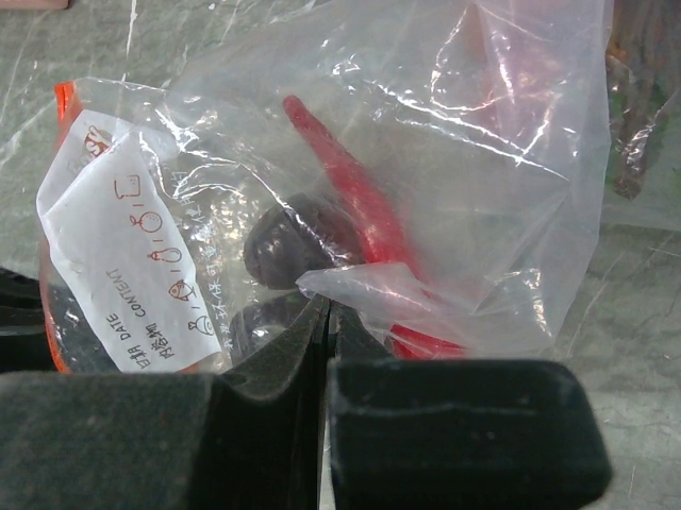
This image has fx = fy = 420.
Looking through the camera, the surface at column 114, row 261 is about 16.1 centimeters away.
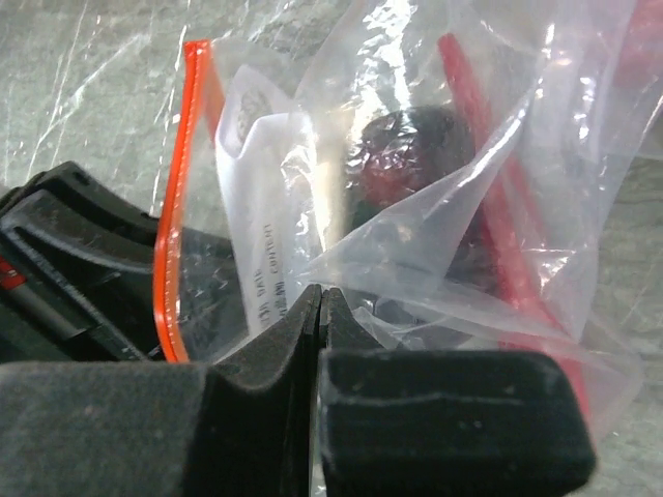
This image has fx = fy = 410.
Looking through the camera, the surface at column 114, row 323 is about 16.3 centimeters away.
